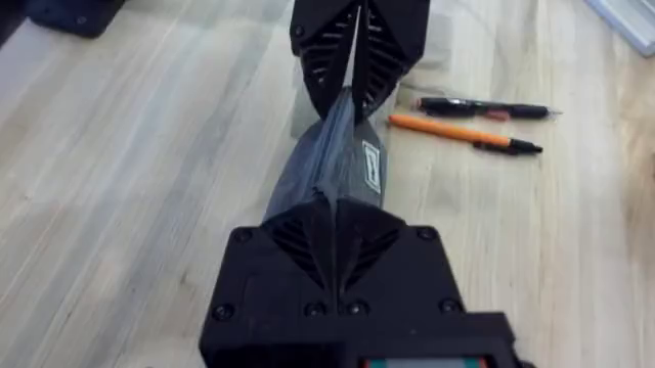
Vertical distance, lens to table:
29.0 centimetres
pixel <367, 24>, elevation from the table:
11.6 centimetres
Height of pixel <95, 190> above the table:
0.0 centimetres
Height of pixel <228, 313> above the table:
19.3 centimetres
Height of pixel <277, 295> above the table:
19.1 centimetres
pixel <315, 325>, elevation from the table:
20.0 centimetres
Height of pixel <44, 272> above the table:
0.0 centimetres
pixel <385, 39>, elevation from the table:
11.2 centimetres
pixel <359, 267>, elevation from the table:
18.6 centimetres
